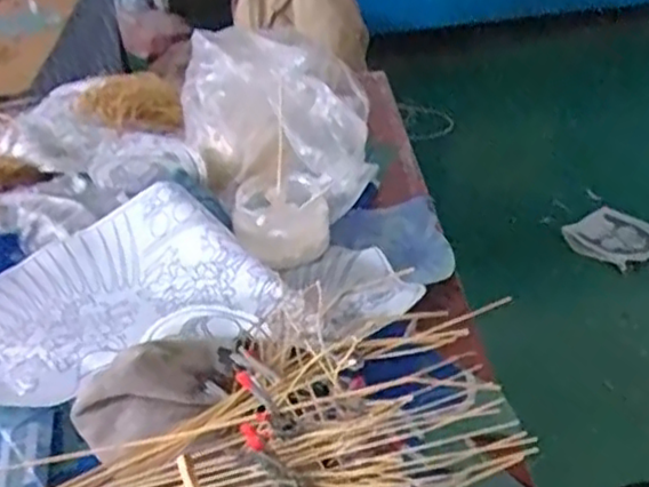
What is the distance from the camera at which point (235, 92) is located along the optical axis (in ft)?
3.260

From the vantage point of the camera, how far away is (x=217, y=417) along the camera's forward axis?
2.120 feet

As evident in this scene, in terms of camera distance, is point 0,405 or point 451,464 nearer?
point 451,464

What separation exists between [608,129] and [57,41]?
1.728 metres

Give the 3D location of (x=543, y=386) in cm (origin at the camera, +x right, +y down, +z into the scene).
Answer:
(57.3, 37.5, 202.4)

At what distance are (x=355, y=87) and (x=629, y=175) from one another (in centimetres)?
185.7

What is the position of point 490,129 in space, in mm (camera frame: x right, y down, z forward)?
(496, -339, 2303)

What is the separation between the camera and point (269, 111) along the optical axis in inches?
38.47

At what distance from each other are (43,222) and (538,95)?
1.800 metres

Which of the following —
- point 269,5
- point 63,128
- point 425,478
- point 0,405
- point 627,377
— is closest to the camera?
point 425,478

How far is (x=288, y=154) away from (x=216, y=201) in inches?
4.33

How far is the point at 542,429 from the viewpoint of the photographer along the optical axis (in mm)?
2052

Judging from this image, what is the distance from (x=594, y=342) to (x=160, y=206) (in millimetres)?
1442

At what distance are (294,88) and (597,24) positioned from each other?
1.743 m

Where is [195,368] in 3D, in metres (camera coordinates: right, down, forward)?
(-0.115, 0.112, 0.688)

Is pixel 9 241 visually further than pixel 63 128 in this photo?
No

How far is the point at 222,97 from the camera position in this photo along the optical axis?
985mm

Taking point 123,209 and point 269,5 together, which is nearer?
point 123,209

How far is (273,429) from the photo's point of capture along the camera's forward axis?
62.0 centimetres

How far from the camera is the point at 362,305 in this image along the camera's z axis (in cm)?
78.2

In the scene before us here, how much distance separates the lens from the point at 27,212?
3.133 feet

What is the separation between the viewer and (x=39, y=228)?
0.944 meters

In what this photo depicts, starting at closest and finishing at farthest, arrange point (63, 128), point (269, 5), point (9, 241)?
point (9, 241), point (63, 128), point (269, 5)
